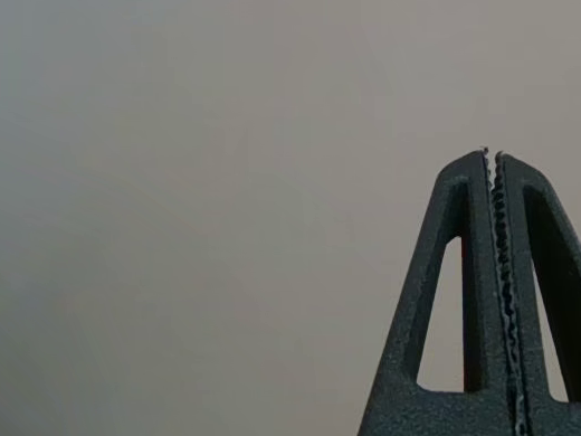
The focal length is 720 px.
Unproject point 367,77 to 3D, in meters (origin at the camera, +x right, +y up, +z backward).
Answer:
(0.055, 0.098, -0.499)

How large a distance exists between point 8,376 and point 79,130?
0.331 meters

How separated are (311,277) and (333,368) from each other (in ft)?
0.382

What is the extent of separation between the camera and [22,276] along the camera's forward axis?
68.4cm

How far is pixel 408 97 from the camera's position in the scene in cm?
50.1

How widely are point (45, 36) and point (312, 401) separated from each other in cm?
41.1

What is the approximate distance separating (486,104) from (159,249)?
0.303m

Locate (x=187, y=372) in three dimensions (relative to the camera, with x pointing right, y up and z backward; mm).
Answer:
(-96, -151, -730)

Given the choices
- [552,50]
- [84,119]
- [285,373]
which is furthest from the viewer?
[285,373]

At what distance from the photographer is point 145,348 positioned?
718mm

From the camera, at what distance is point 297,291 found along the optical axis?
63.3cm

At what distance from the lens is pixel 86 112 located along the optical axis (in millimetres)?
563

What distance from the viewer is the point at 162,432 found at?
2.627ft

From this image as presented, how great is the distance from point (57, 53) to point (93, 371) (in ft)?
1.132

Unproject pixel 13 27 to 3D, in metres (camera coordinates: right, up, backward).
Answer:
(-0.186, 0.131, -0.534)

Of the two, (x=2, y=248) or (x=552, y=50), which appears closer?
(x=552, y=50)

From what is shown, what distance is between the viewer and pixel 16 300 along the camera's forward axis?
2.311 ft

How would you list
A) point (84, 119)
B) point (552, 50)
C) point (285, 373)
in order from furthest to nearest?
point (285, 373) → point (84, 119) → point (552, 50)

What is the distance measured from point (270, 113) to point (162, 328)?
26.2 centimetres

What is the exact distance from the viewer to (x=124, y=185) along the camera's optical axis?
0.598 m

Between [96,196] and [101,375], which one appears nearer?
[96,196]

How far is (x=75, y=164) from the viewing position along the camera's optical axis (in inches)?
23.46

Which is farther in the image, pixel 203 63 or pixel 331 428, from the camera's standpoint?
pixel 331 428
